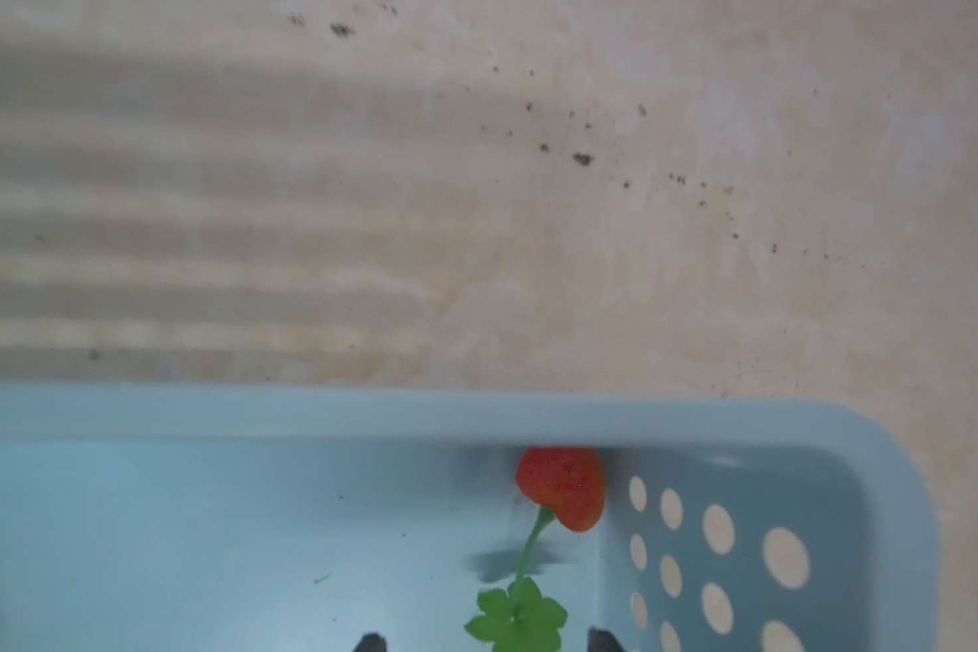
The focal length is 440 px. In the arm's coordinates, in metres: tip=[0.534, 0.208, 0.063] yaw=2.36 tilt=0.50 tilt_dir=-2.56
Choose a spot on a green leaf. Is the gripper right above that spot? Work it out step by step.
Green leaf: at (492, 600)
Going straight down, the gripper lands at: (481, 573)
Error right in the picture ≈ 0.004 m
Error up in the picture ≈ -0.006 m
Picture right, in the arm's axes = (cos(yaw), sin(yaw)) = (cos(2.36), sin(2.36)) = (-0.710, 0.704)
Picture up, in the arm's axes = (-sin(yaw), cos(yaw)) = (-0.704, -0.710)
Move = error right · picture right + error up · picture up = 0.004 · (-0.710, 0.704) + (-0.006) · (-0.704, -0.710) = (0.001, 0.007) m
New position = tip + move = (0.534, 0.208) + (0.001, 0.007) = (0.535, 0.215) m
Distance to move = √(0.001² + 0.007²) = 0.007 m
Lined up (within 0.02 m)? 0.007 < 0.02, so yes
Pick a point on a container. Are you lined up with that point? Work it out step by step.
Container: at (161, 547)
Going straight down, the gripper lands at: (481, 573)
Error right in the picture ≈ -0.086 m
Error up in the picture ≈ 0.010 m
Picture right, in the arm's axes = (cos(yaw), sin(yaw)) = (cos(2.36), sin(2.36)) = (-0.710, 0.704)
Picture up, in the arm's axes = (-sin(yaw), cos(yaw)) = (-0.704, -0.710)
Move = error right · picture right + error up · picture up = -0.086 · (-0.710, 0.704) + 0.010 · (-0.704, -0.710) = (0.054, -0.068) m
New position = tip + move = (0.534, 0.208) + (0.054, -0.068) = (0.588, 0.140) m
Distance to move = √(0.054² + (-0.068)²) = 0.087 m
Lined up (within 0.02 m)? 0.087 ≥ 0.02, so no
